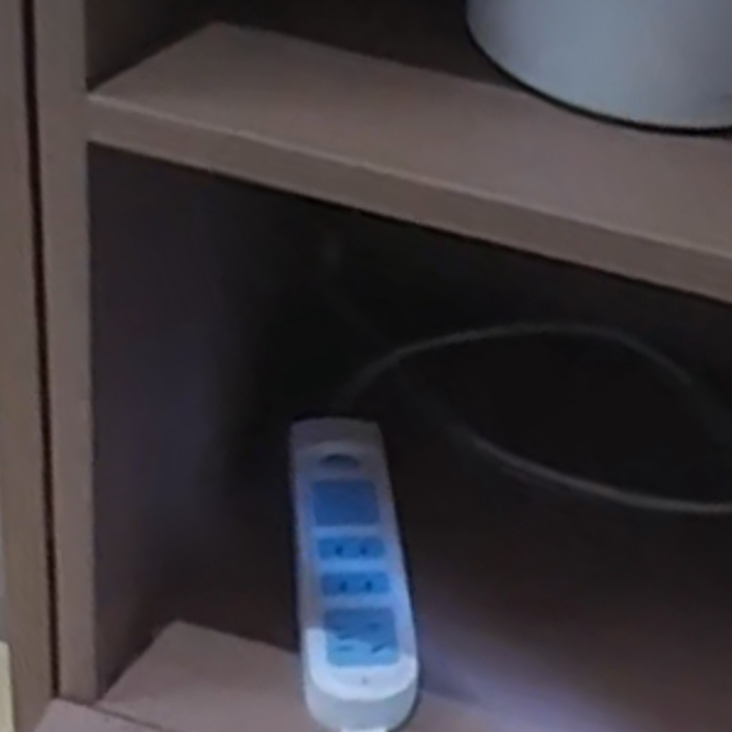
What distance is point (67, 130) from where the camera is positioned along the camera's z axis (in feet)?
1.661

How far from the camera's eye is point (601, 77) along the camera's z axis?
51.3 centimetres

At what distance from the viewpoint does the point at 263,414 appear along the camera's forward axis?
77.7 centimetres

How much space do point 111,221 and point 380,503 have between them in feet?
0.753

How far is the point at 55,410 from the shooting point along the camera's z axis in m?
0.621

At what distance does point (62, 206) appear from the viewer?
54.6 cm

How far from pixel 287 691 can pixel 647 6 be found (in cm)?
36.2

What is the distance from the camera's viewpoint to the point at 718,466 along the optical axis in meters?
0.964

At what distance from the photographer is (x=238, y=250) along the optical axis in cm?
72.4

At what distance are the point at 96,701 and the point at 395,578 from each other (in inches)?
6.05

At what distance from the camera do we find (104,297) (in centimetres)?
65.3

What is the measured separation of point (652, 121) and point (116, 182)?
0.229 metres

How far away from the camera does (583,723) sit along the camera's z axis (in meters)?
0.714

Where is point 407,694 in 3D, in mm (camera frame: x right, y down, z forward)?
(20, 154, 689)

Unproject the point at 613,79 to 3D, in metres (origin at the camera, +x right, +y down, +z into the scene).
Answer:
(0.090, -0.104, 0.512)

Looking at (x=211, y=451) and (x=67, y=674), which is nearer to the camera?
(x=67, y=674)

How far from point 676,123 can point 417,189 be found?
10.6cm

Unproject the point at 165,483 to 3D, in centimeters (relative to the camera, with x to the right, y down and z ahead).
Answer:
(-10.2, 5.9, 75.2)

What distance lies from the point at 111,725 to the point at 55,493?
113 mm
